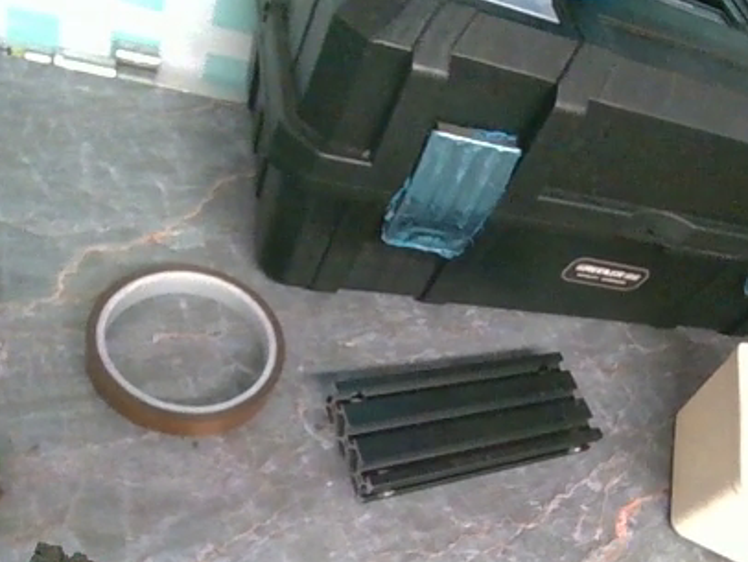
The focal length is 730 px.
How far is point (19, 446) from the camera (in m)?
0.30
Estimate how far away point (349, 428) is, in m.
0.36
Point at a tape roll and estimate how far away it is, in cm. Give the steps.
Position in the image: (161, 415)
Opposite edges: (85, 351), (282, 351)
Span in pixels = 282 - 85 = 197 px
True span ≈ 9.0 cm
Depth = focal length × true span / span in pixels = 730 × 9.0 / 197 = 33.4 cm
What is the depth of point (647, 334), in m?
0.52
